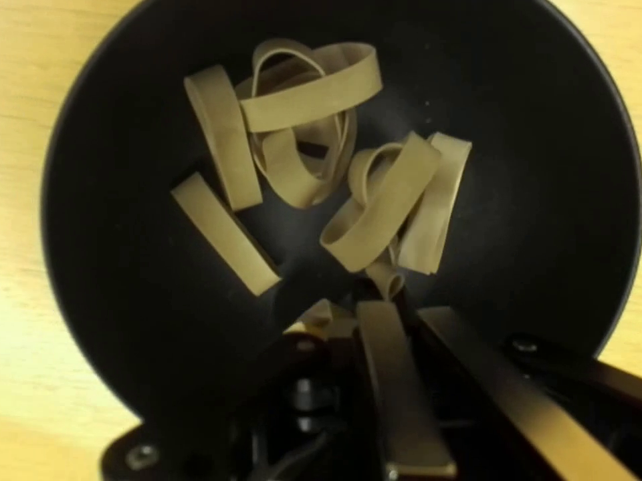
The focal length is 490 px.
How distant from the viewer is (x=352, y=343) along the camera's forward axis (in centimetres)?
12.7

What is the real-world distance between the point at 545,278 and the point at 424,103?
3.00 inches

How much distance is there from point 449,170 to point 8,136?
17.7 centimetres

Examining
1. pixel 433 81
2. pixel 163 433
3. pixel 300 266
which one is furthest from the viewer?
pixel 300 266

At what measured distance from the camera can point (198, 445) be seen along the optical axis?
84 mm

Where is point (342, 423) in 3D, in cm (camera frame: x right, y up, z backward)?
(0.5, -4.7, -12.5)

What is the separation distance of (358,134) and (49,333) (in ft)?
0.562

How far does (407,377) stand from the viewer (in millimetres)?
100

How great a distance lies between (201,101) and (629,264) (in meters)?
0.142

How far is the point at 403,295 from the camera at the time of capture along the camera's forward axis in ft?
0.521

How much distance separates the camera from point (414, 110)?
188 millimetres

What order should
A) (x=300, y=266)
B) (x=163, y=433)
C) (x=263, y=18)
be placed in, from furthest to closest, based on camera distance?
(x=300, y=266), (x=263, y=18), (x=163, y=433)

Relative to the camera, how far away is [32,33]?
182mm

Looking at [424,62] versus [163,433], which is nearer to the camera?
[163,433]

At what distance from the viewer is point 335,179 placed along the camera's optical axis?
0.186 metres

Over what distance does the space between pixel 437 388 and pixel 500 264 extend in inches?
3.65

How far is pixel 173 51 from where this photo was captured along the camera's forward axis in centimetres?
14.4

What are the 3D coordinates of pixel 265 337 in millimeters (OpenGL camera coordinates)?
(-25, -43, -213)

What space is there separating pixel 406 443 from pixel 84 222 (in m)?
0.124

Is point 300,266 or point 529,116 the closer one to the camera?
point 529,116

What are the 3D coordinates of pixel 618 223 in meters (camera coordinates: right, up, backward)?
(0.088, 0.005, -0.152)

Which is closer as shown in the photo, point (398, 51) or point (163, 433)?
point (163, 433)

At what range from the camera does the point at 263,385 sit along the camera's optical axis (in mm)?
101
